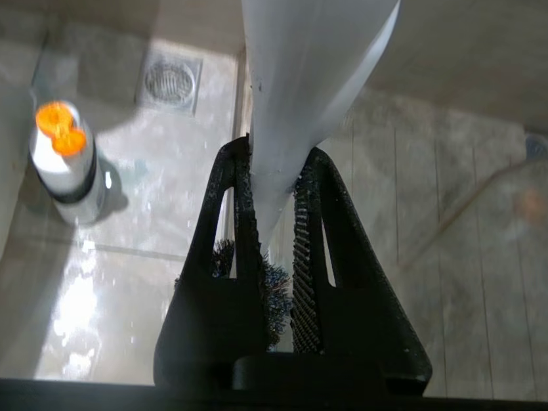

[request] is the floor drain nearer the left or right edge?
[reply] left
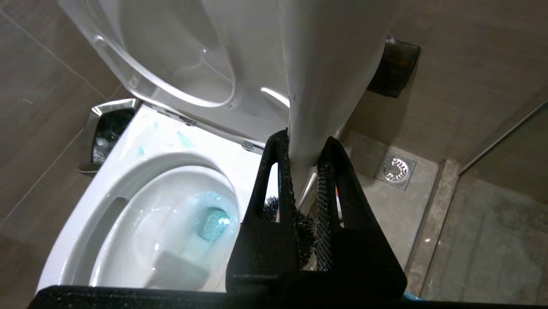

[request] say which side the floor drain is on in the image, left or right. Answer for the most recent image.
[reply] right
